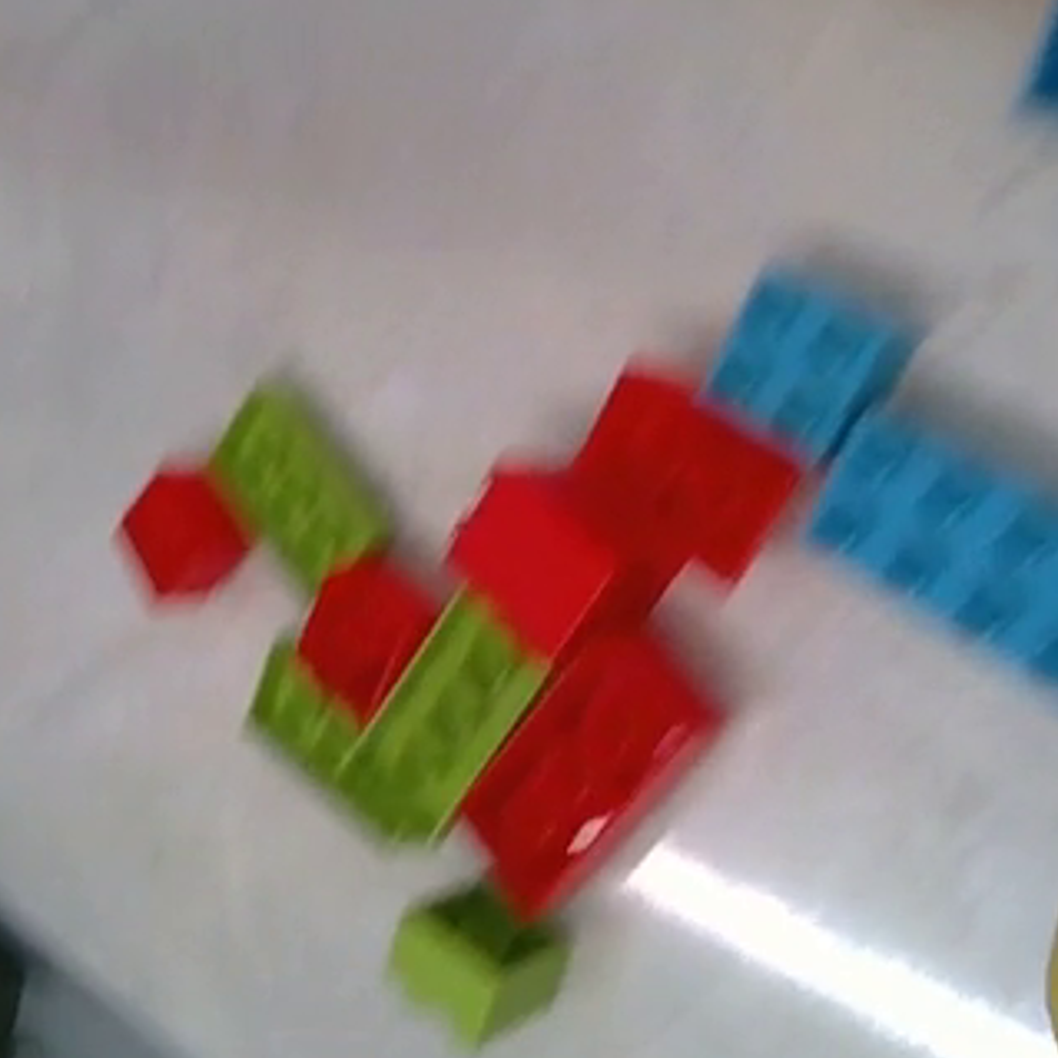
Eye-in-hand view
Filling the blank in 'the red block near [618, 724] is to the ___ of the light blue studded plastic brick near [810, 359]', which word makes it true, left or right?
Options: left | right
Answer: left
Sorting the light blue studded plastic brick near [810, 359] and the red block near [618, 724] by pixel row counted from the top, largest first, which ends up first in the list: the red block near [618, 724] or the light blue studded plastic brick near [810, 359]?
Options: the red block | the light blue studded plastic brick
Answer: the red block
